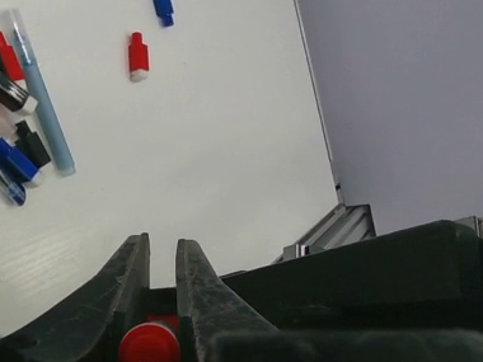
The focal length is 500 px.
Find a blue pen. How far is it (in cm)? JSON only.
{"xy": [45, 111], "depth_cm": 34.4}
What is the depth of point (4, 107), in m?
0.32
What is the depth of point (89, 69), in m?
0.39
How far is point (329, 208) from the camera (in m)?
0.72
